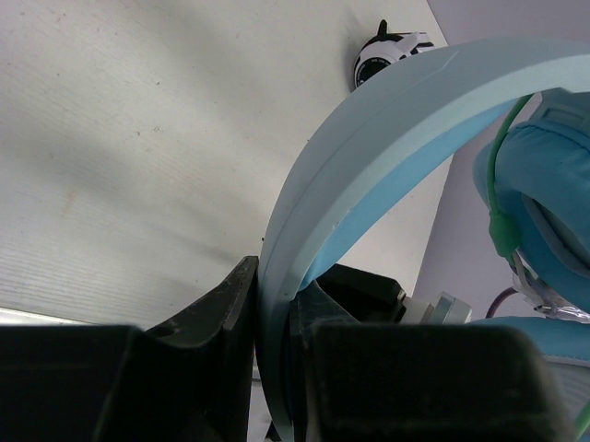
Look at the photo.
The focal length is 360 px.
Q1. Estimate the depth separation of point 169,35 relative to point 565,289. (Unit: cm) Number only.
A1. 20.6

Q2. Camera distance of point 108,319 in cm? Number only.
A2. 36.2

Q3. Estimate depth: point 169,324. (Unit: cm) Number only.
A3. 7.9

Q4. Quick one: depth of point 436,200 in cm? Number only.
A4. 82.1

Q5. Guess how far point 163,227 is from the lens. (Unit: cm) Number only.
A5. 39.0

